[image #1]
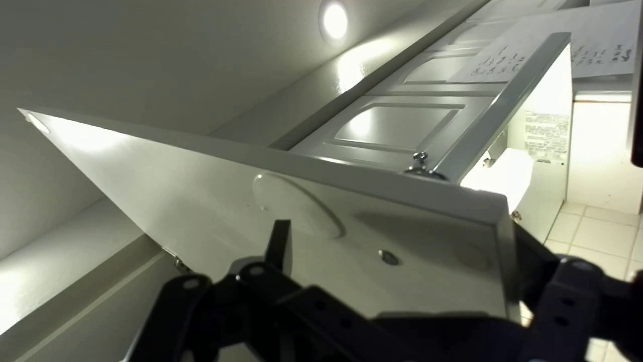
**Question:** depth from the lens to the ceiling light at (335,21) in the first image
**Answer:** About 1.459 meters.

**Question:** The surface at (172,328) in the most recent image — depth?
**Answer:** About 0.088 meters.

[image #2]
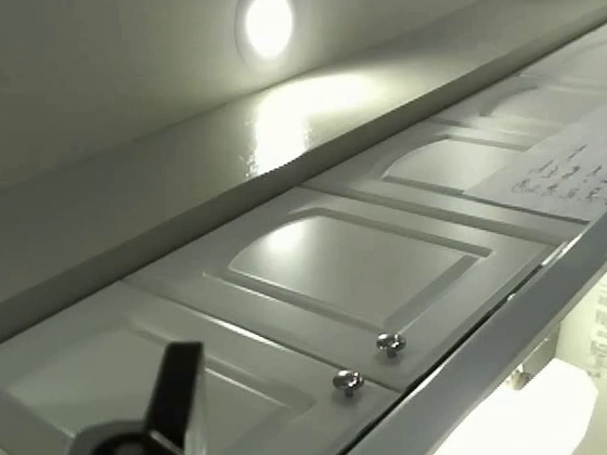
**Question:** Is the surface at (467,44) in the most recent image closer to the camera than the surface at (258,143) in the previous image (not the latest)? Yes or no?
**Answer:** No.

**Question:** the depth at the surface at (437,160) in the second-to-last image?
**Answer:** About 0.774 meters.

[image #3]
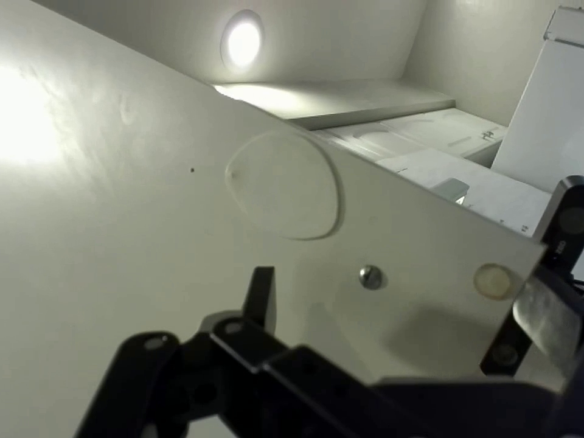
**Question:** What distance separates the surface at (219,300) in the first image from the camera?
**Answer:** About 0.109 meters.

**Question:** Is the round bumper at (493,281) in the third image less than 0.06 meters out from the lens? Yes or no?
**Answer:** No.

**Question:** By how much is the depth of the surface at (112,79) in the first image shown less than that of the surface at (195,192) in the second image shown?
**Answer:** 0.202 meters.

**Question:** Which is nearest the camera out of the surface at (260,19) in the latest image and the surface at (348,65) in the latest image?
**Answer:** The surface at (260,19) in the latest image.

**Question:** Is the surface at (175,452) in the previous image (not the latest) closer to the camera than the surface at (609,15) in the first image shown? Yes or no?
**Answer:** Yes.

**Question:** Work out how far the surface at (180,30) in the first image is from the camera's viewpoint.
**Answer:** About 1.082 meters.

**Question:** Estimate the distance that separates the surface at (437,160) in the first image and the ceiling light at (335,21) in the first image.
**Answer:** About 0.926 meters.

